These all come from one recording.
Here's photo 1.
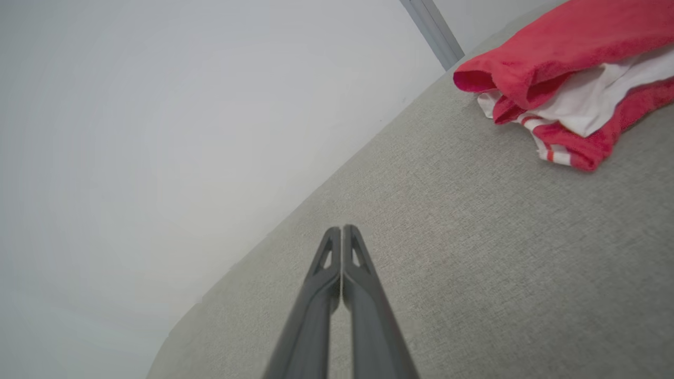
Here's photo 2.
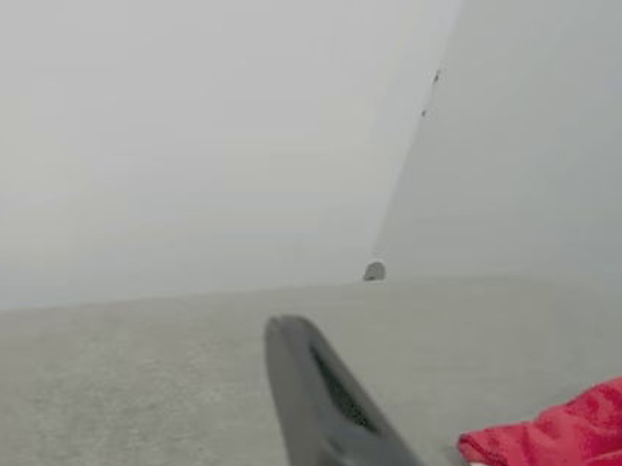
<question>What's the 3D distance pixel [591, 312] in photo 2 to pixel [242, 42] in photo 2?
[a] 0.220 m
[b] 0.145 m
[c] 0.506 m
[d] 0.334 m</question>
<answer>d</answer>
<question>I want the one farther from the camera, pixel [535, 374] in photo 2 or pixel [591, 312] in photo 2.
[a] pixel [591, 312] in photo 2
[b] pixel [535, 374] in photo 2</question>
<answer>a</answer>
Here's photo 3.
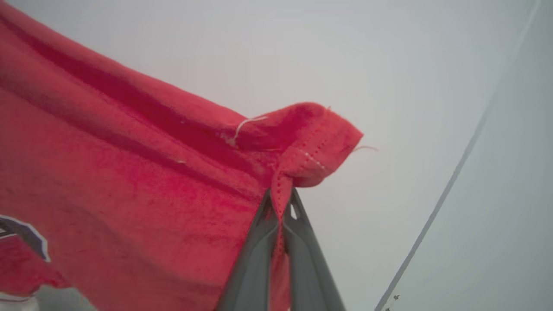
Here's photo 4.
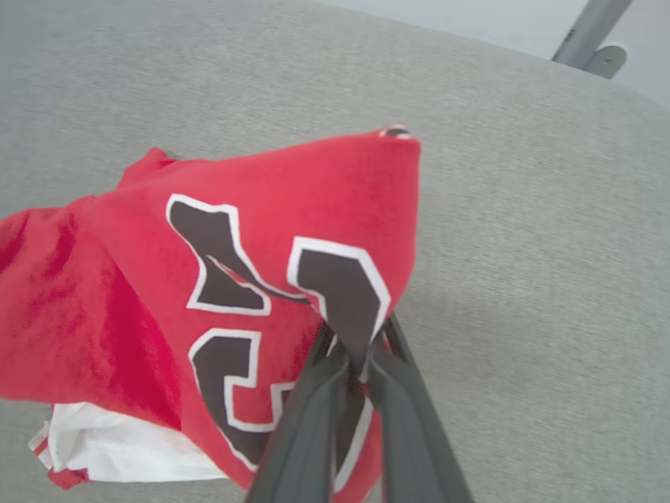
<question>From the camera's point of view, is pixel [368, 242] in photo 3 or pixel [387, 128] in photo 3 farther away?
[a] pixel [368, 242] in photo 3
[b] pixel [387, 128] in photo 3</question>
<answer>b</answer>
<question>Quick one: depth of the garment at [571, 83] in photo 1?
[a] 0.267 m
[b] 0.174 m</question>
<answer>b</answer>
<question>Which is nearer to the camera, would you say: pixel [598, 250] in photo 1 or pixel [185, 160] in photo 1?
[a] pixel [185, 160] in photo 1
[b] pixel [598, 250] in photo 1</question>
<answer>b</answer>
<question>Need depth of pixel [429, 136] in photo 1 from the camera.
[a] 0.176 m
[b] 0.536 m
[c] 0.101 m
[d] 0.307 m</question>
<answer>d</answer>
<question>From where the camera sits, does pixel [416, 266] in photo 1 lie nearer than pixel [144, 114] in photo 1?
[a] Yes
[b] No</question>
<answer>a</answer>
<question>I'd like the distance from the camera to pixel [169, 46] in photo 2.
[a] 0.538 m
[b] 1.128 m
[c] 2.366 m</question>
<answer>a</answer>
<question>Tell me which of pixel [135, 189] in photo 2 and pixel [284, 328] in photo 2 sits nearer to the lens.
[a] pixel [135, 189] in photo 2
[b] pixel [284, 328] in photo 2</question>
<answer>b</answer>
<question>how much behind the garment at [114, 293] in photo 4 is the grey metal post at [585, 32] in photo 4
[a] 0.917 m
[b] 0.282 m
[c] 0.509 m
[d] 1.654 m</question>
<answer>b</answer>
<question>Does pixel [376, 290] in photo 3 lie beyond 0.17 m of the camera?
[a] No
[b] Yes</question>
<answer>b</answer>
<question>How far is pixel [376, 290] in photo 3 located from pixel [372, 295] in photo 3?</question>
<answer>0.014 m.</answer>
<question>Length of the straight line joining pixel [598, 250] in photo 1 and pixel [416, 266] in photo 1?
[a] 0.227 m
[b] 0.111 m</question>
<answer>b</answer>
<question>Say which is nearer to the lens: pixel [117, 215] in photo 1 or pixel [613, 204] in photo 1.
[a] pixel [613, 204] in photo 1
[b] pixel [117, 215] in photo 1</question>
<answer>a</answer>
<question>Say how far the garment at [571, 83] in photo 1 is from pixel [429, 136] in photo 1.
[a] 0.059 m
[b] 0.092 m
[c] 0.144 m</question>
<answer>c</answer>
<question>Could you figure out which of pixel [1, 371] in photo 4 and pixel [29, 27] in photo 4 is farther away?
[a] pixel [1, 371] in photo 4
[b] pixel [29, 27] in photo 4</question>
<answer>b</answer>
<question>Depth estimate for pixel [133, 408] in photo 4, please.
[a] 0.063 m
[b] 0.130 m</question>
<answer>b</answer>
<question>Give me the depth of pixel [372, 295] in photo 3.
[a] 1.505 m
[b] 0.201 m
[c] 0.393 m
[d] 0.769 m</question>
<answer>c</answer>
